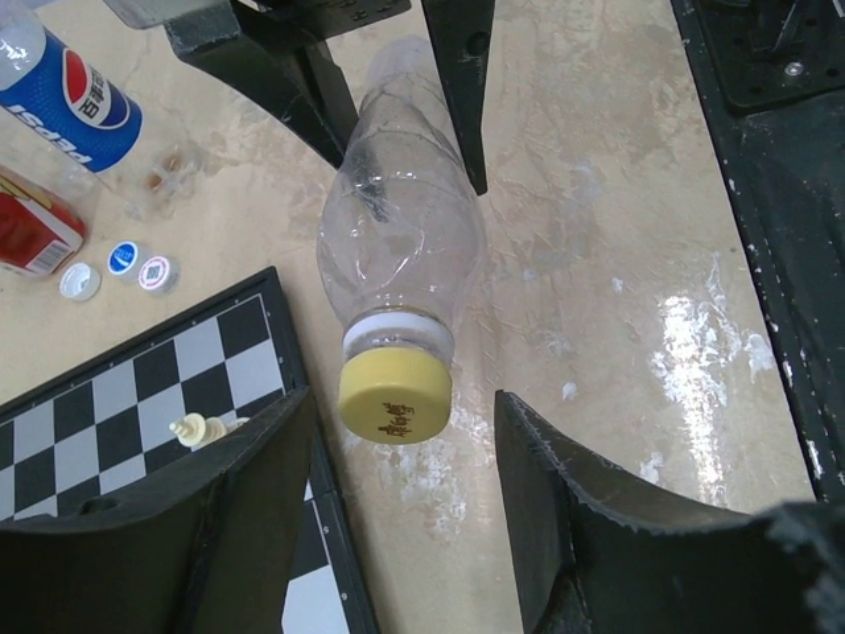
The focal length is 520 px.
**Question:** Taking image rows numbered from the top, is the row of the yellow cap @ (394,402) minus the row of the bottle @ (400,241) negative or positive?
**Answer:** positive

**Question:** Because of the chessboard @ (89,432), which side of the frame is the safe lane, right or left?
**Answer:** right

